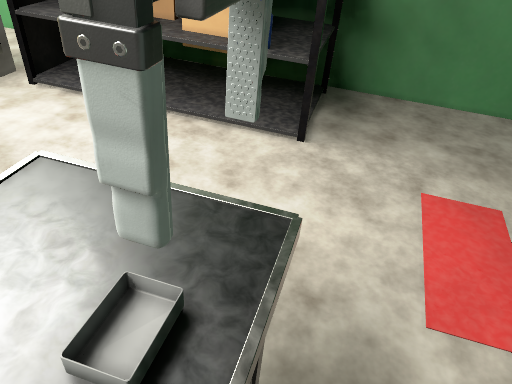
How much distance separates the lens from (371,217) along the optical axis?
2.448 m

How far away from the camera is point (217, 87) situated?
3733mm

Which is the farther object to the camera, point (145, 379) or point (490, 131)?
point (490, 131)

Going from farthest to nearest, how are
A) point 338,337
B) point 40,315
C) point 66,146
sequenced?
point 66,146, point 338,337, point 40,315

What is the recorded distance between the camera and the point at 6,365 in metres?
0.689

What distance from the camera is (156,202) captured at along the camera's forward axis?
5.68 inches

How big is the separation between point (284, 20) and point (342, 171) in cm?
162.5

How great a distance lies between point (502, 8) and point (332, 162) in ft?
6.543

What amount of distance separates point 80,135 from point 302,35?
1891mm

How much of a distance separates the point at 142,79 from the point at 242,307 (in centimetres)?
75.6

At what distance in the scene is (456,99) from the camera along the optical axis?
3815 mm

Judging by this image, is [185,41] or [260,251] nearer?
[260,251]

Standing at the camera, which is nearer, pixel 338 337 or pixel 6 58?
pixel 338 337

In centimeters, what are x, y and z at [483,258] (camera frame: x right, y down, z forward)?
(124.7, 36.4, 221.6)

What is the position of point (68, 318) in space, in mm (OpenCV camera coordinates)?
(-357, 241, 771)

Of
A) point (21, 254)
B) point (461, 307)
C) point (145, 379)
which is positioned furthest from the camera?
point (461, 307)

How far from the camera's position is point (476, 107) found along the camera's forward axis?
3801 millimetres

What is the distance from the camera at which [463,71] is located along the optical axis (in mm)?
3665

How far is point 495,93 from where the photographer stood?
3686 mm

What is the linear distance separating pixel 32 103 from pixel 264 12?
3686mm

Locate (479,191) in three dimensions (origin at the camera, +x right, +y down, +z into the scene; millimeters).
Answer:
(1525, -3, 2761)

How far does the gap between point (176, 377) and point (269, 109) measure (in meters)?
2.932

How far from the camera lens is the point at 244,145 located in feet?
9.955
